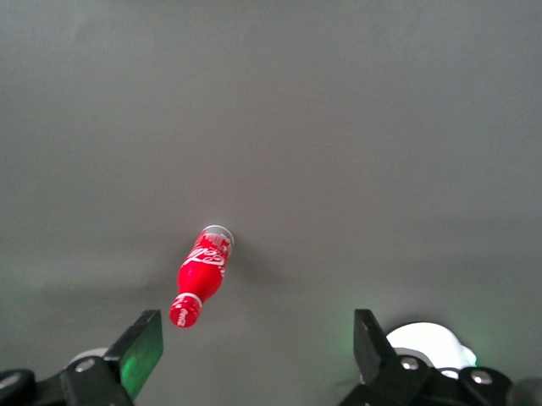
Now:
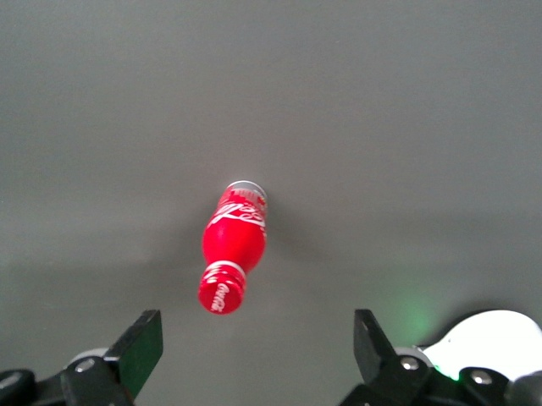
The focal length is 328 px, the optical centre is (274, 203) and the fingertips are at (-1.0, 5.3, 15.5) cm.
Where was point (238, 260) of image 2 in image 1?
[198, 292]
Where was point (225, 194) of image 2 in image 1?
[199, 237]
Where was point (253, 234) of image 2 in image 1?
[212, 272]
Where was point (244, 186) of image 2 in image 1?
[214, 231]
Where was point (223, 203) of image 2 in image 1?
[196, 246]
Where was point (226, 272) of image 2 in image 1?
[187, 301]
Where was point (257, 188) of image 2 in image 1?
[225, 231]
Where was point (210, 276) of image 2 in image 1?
[177, 303]
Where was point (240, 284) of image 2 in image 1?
[196, 309]
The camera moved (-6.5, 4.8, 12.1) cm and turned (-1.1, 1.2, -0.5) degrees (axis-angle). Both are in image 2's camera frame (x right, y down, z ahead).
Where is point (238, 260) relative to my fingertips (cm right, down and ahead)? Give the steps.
In image 1: (198, 292)
Lens distortion: small
Without the rotation = (198, 292) rotated by (1.1, -1.2, 0.5) degrees = (190, 285)
Shift in x = 190 - 238 = -48 px
Pixels from centre = 190 - 274 = -84 px
Depth = (focal length · move right - pixels from centre · move ahead) / shift = (328 · (-6.5) - (-84) · 12.1) / (-48) = (-2132 - (-1016.4)) / (-48) = -1115.6 / (-48) = 23.2 cm
Right of the camera = (x - centre x) · depth / focal length = (238 - 274) · 23.2 / 328 = -2.5 cm
Down from the camera = (y - centre y) · depth / focal length = (260 - 203) · 23.2 / 328 = 4.0 cm
Offset = (right, down, depth) - fingertips = (-2.5, 4.0, 23.2) - (-1.0, 5.3, 15.5) = (-1.5, -1.3, 7.7) cm
Between the fingers? no
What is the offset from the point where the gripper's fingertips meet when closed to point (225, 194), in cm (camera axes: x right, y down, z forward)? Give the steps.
In image 1: (199, 237)
Lens distortion: small
Without the rotation = (199, 237) rotated by (1.1, -1.2, 0.5) degrees = (192, 230)
Shift in y = 230 - 194 = 36 px
Pixels from centre = 230 - 203 = 27 px
Depth = (focal length · move down - pixels from centre · move ahead) / shift = (328 · 4.8 - 27 · 12.1) / 36 = (1574.4 - 326.7) / 36 = 1247.7 / 36 = 34.7 cm
Right of the camera = (x - centre x) · depth / focal length = (225 - 274) · 34.7 / 328 = -5.2 cm
Down from the camera = (y - centre y) · depth / focal length = (194 - 203) · 34.7 / 328 = -1.0 cm
Offset = (right, down, depth) - fingertips = (-5.2, -1.0, 34.7) - (-1.0, 5.3, 15.5) = (-4.2, -6.3, 19.2) cm
Between the fingers? no
